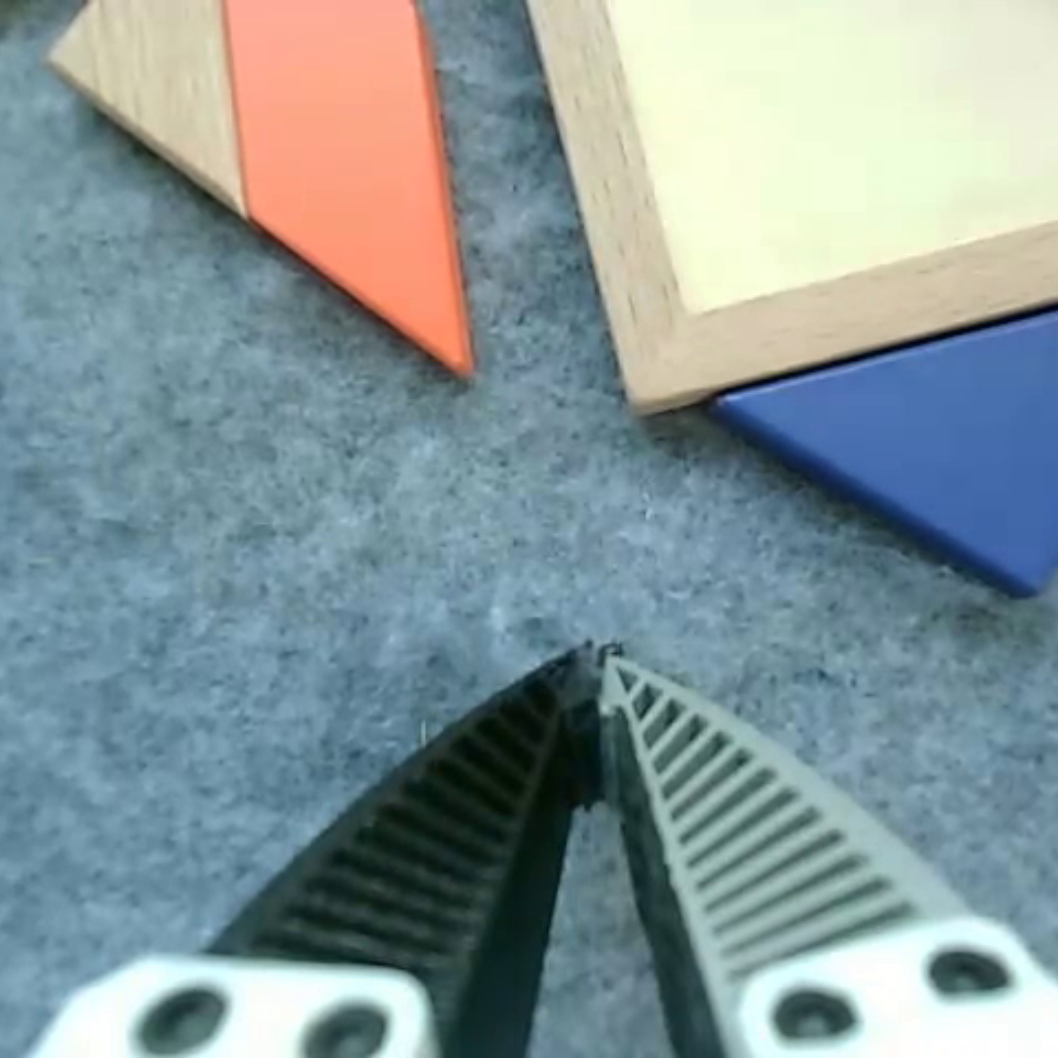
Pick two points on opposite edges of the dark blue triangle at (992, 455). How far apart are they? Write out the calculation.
True span ≈ 3.3 cm
Edges: (961, 332), (1027, 593)
Apparent span = √((1027 - 961)² + (593 - 332)²) = 269 px
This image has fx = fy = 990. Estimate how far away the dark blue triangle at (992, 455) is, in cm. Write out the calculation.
Depth = focal length × true span / apparent span = 990 × 3.3 / 269 = 12.1 cm
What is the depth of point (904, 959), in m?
0.07
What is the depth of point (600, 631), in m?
0.13
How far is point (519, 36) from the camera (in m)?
0.14
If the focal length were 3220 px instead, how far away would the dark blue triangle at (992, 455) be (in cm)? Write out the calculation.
Depth = focal length × true span / apparent span = 3220 × 3.3 / 269 = 39.5 cm
